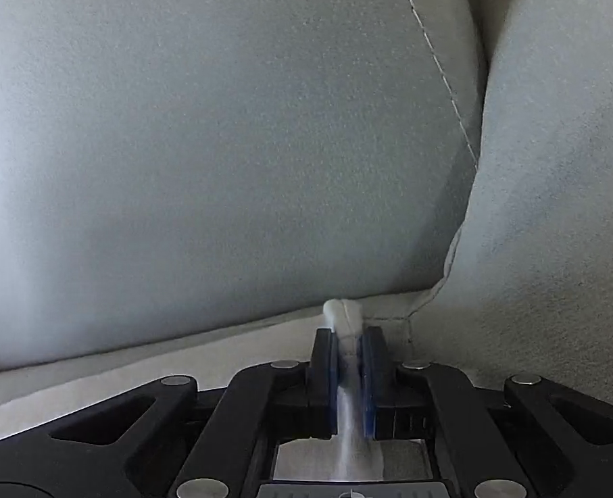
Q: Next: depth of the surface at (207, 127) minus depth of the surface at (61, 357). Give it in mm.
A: -78 mm.
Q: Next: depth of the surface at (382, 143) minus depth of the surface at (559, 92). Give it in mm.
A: 31 mm.
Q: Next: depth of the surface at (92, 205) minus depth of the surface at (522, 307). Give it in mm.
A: 65 mm.
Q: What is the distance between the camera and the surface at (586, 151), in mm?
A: 95 mm.
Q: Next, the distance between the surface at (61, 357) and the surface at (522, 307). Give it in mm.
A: 211 mm.
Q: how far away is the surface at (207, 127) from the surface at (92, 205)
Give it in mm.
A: 63 mm.
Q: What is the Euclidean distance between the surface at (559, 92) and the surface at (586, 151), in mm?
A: 19 mm.
